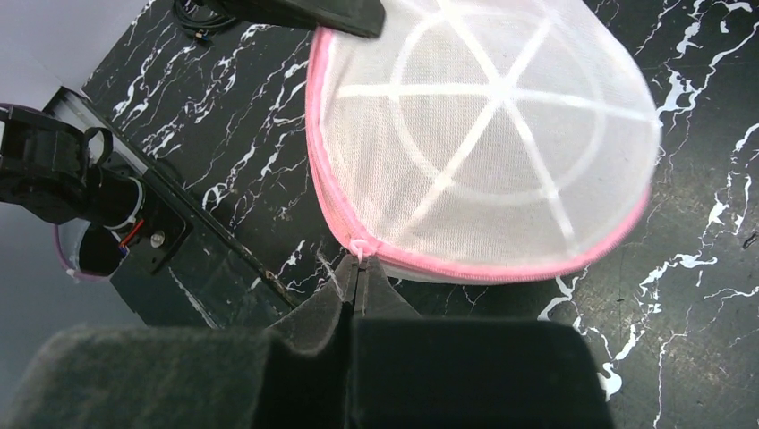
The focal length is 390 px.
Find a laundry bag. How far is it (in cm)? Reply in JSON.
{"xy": [483, 134], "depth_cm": 15.8}
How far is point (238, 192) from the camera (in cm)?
41.7
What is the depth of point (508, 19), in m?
0.17
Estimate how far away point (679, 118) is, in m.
0.29
